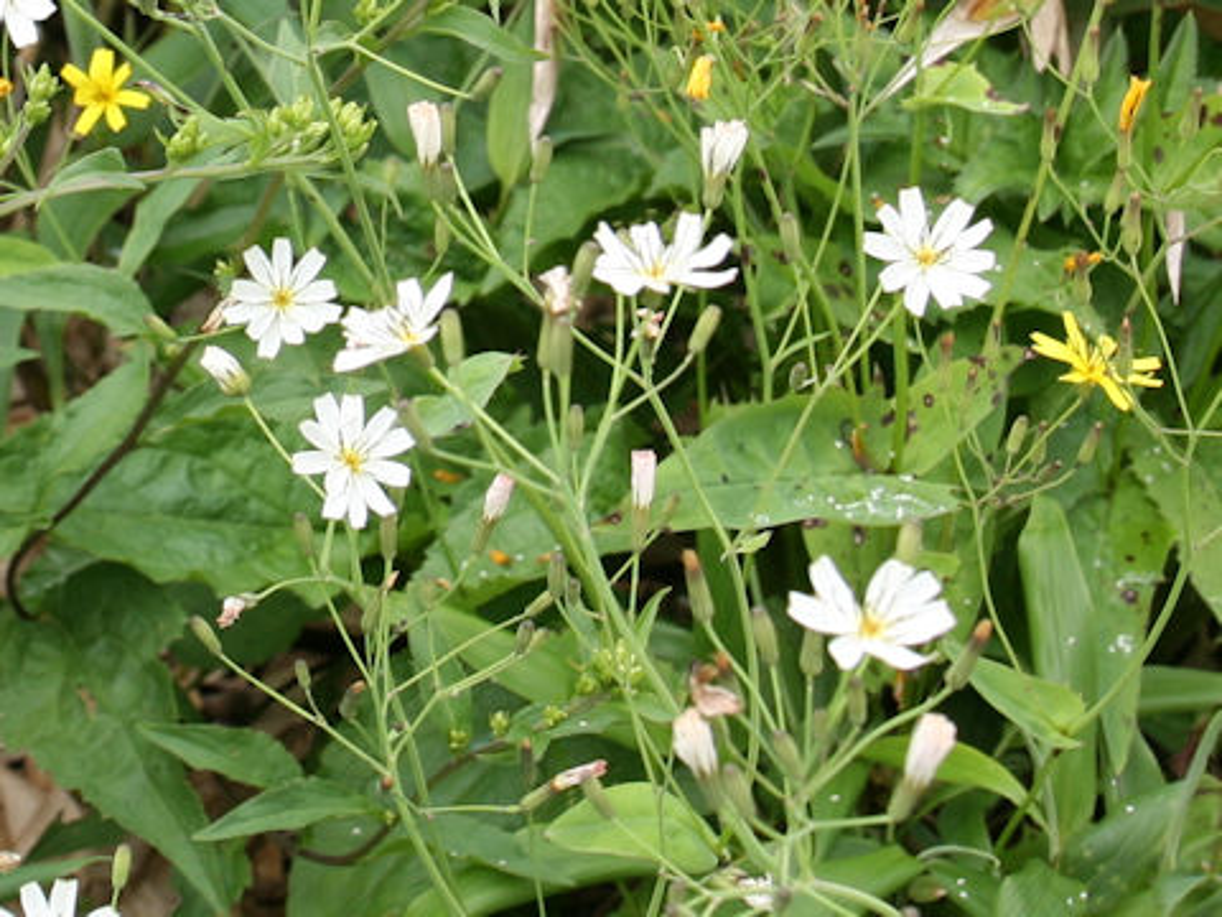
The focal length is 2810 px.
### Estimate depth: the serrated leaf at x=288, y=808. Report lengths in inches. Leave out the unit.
18.2

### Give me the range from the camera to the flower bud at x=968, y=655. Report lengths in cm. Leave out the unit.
38.0

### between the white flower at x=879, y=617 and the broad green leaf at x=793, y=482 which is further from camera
broad green leaf

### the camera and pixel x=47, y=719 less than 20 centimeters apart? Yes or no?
No

